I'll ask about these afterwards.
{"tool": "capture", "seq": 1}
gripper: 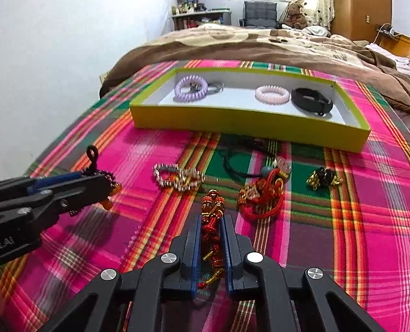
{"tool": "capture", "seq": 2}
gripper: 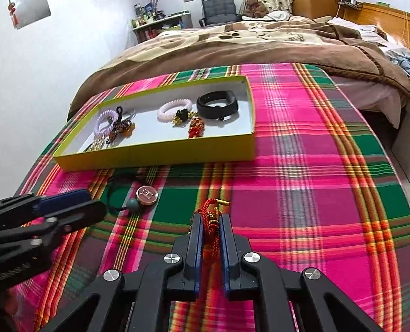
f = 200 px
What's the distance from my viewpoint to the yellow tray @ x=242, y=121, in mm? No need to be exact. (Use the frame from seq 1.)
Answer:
192 mm
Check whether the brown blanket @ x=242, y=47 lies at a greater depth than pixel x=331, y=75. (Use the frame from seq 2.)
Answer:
yes
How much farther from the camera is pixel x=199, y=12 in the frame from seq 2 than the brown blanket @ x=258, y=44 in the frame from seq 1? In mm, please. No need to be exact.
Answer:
1399 mm
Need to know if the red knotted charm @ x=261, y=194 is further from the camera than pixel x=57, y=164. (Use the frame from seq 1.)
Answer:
no
